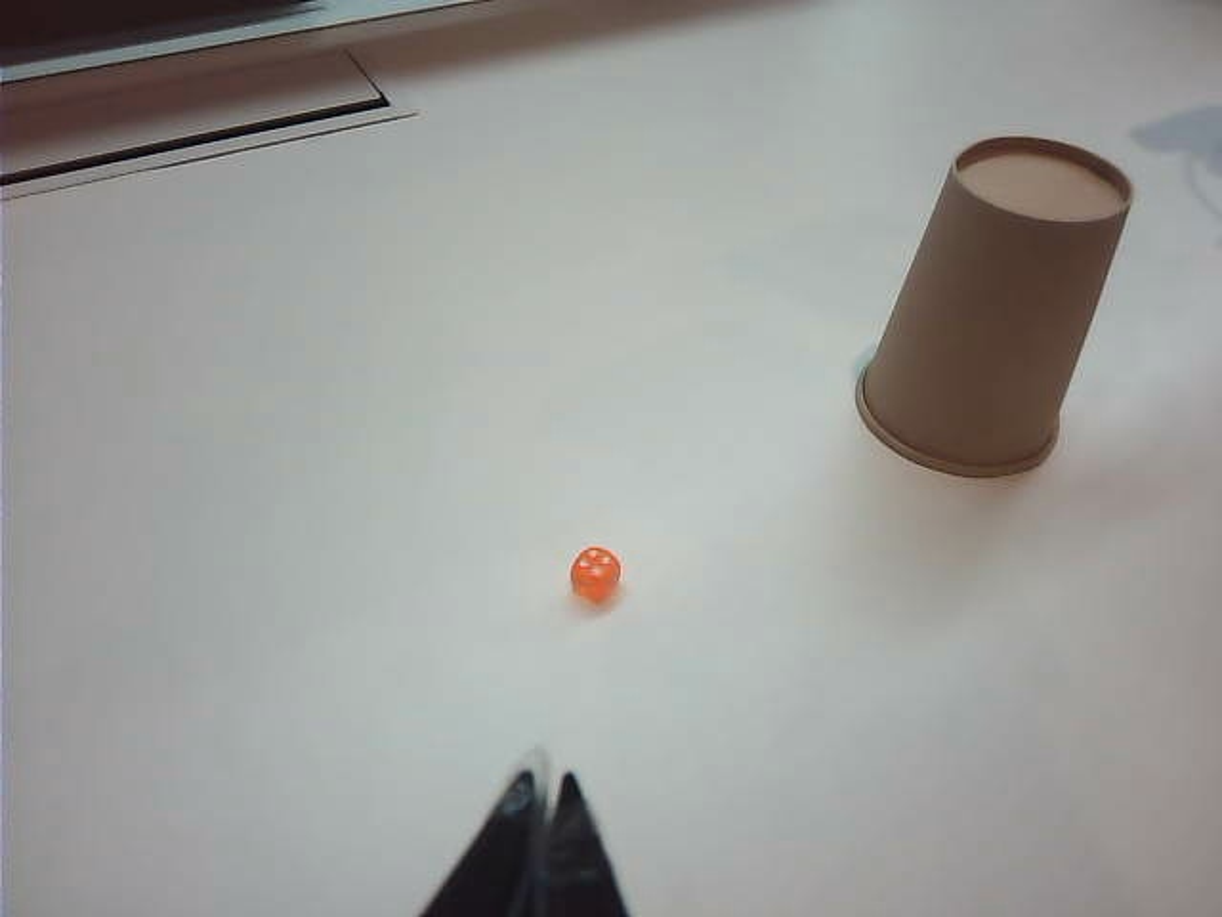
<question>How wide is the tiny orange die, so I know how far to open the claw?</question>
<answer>The tiny orange die is roughly 1.5 cm across.</answer>
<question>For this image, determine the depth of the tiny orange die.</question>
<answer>The distance from the camera to the tiny orange die comes out to 25.5 cm.</answer>
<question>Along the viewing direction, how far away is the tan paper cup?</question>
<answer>The scene depth at the tan paper cup is 26.3 cm.</answer>
